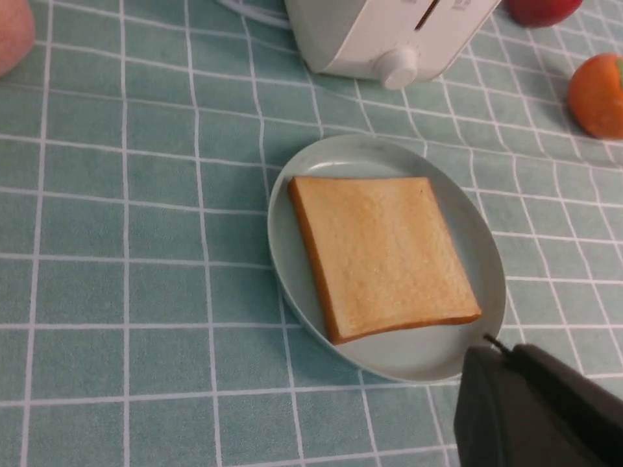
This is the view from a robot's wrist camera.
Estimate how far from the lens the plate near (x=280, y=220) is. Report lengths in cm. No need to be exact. roughly 37 centimeters
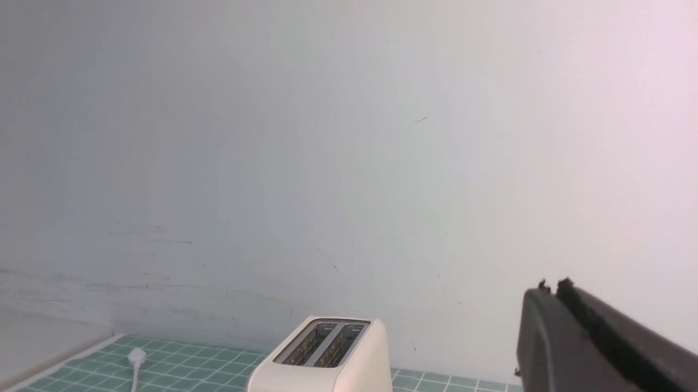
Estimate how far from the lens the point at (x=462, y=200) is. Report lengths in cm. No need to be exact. roughly 81 centimeters
